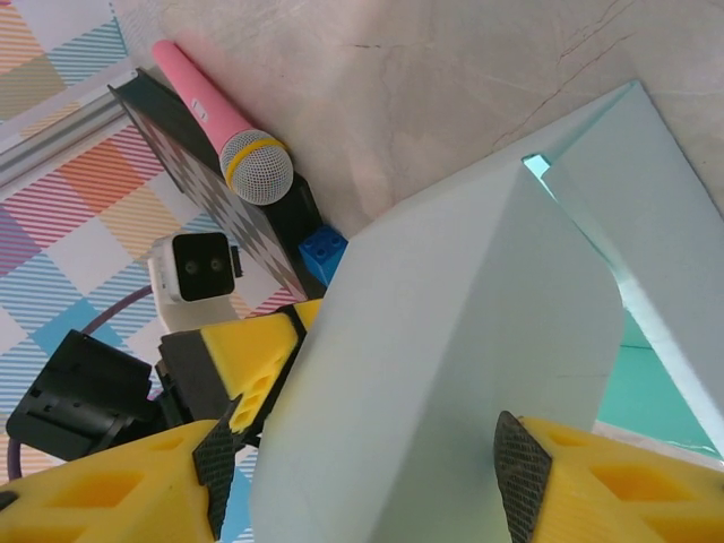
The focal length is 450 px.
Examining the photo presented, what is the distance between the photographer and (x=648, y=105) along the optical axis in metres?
0.116

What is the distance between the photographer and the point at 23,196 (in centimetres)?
64.0

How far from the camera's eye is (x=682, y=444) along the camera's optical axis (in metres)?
0.205

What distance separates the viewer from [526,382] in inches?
4.61

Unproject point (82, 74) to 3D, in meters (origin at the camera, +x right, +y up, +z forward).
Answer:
(-0.357, 0.259, 0.573)

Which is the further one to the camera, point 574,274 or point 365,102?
point 365,102

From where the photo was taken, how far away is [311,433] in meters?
0.152

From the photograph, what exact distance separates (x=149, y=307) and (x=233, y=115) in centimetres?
44.1

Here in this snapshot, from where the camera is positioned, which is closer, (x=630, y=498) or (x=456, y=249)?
(x=630, y=498)

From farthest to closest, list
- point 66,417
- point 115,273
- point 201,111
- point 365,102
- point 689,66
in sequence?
1. point 115,273
2. point 201,111
3. point 66,417
4. point 365,102
5. point 689,66

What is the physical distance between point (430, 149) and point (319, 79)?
8.0cm

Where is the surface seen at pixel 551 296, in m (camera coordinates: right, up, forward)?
(0.054, -0.007, 0.123)

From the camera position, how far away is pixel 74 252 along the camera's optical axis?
65.5 centimetres

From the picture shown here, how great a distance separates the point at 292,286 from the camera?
0.475m

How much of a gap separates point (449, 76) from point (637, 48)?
68 millimetres

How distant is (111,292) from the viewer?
666 millimetres

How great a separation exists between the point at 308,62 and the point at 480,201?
6.00 inches
